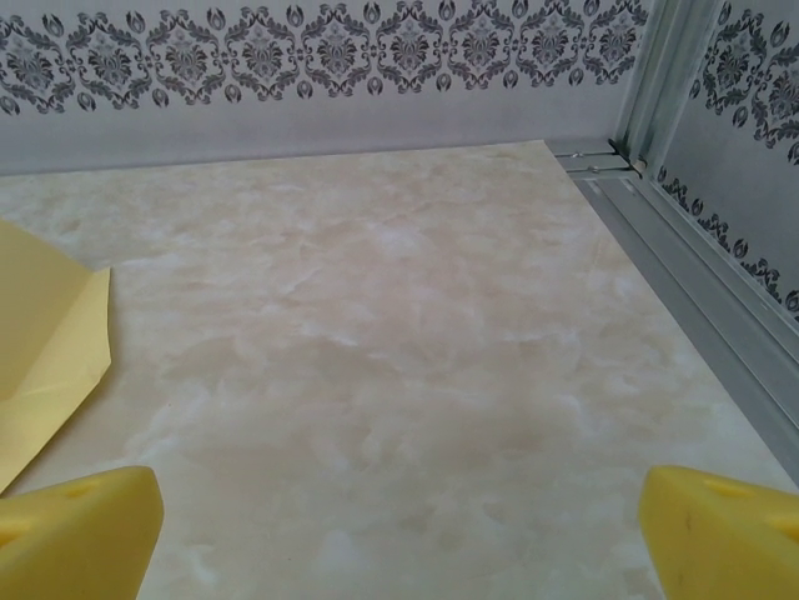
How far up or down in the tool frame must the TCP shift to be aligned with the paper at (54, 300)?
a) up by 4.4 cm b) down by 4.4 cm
b
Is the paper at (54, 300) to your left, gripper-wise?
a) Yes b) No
a
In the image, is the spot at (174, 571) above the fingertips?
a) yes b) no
b
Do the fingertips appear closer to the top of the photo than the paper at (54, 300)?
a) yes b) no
b
